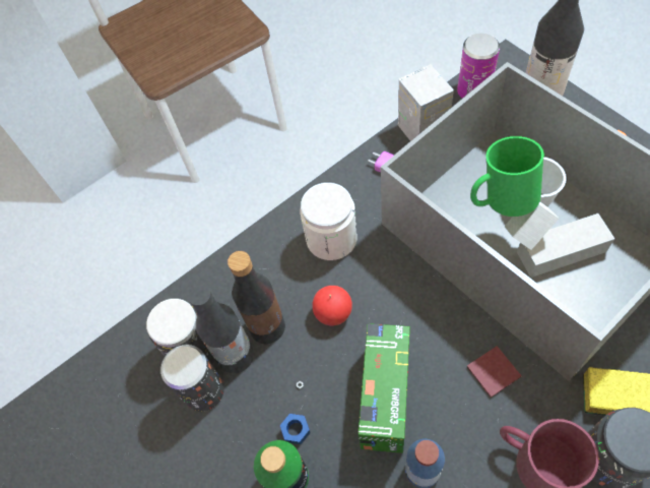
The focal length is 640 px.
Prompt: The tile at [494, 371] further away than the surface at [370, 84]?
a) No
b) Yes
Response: a)

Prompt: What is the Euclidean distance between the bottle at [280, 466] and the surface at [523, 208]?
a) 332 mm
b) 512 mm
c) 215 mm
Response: b)

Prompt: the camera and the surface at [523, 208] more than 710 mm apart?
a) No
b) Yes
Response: b)

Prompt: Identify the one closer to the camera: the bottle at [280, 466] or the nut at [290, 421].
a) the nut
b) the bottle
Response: b)

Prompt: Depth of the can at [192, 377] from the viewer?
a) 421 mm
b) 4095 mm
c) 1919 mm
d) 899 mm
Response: d)

